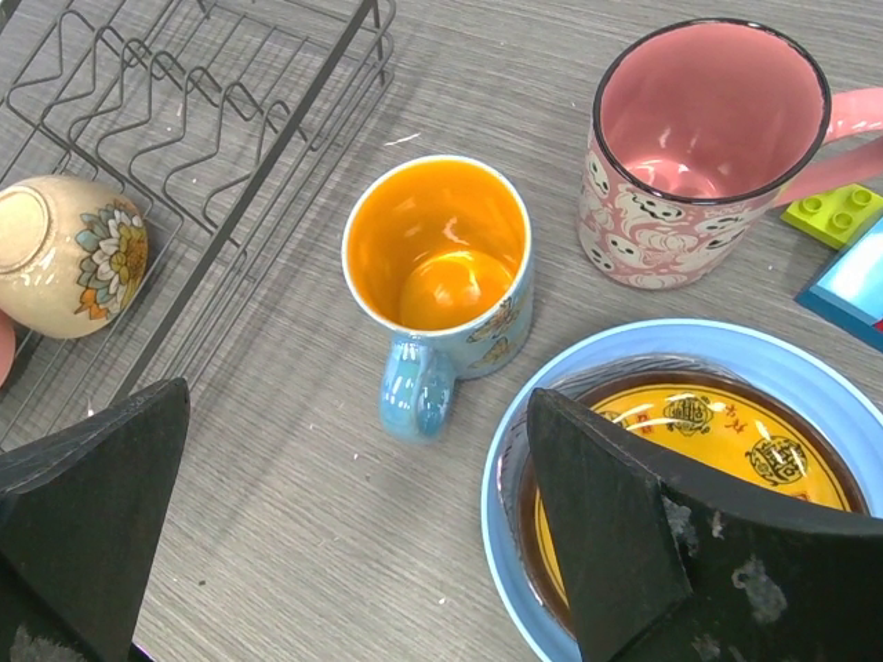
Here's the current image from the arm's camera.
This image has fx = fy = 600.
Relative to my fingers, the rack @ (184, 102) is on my left.
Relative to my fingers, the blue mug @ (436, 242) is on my right.
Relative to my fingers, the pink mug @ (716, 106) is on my right.
